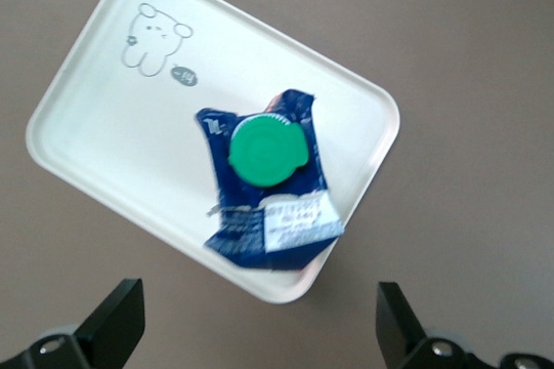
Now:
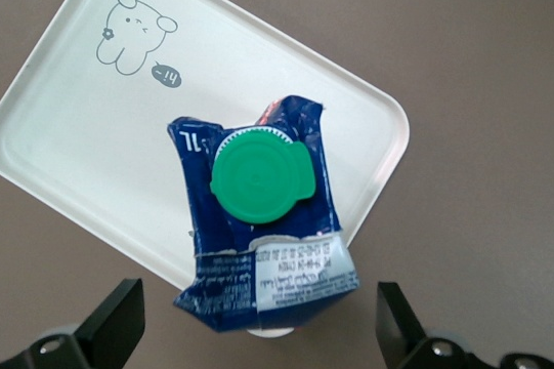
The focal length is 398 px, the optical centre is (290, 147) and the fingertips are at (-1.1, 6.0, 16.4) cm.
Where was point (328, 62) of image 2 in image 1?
[325, 59]
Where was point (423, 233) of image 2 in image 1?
[414, 210]
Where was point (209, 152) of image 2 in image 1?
[227, 134]
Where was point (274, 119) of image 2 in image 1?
[277, 107]
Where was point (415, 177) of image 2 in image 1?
[406, 160]
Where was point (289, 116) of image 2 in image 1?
[288, 105]
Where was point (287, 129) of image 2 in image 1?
[287, 115]
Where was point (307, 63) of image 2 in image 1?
[308, 61]
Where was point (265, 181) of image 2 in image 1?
[270, 154]
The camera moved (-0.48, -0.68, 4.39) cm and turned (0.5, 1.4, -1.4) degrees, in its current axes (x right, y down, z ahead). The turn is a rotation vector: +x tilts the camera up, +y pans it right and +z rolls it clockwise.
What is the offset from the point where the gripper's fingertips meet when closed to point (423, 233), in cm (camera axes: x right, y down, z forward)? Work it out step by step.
Match in image 1: (414, 210)
Lens distortion: small
Without the rotation = (414, 210) rotated by (-0.5, -1.4, 1.4) degrees = (402, 216)
Shift in x = 402 - 423 = -21 px
Pixels from centre = 402 - 290 = 112 px
Depth = (focal length * move right - pixels from centre * move ahead) / shift = (398 * (-0.48) - 112 * 4.39) / (-21) = (-191.04 - 491.68) / (-21) = -682.72 / (-21) = 32.5 cm
Right of the camera = (x - centre x) * depth / focal length = (423 - 290) * 32.5 / 398 = 10.9 cm
Down from the camera = (y - centre y) * depth / focal length = (233 - 147) * 32.5 / 398 = 7.0 cm
Offset = (right, down, depth) - fingertips = (10.9, 7.0, 32.5) - (-1.1, 6.0, 16.4) = (12.0, 1.0, 16.1) cm
Would closing now pinch that exact spot? no
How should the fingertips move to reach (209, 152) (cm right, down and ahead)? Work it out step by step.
Match in image 1: (227, 134)
Lens distortion: small
Without the rotation = (227, 134) rotated by (-0.5, -1.4, 1.4) degrees = (217, 136)
Shift in y = 136 - 152 = -16 px
Pixels from centre = 136 - 147 = -11 px
Depth = (focal length * move down - pixels from centre * move ahead) / shift = (398 * (-0.68) - (-11) * 4.39) / (-16) = (-270.64 - (-48.29)) / (-16) = -222.35 / (-16) = 13.9 cm
Right of the camera = (x - centre x) * depth / focal length = (209 - 290) * 13.9 / 398 = -2.8 cm
Down from the camera = (y - centre y) * depth / focal length = (152 - 147) * 13.9 / 398 = 0.2 cm
Offset = (right, down, depth) - fingertips = (-2.8, 0.2, 13.9) - (-1.1, 6.0, 16.4) = (-1.7, -5.8, -2.5) cm
Would closing now pinch that exact spot? no
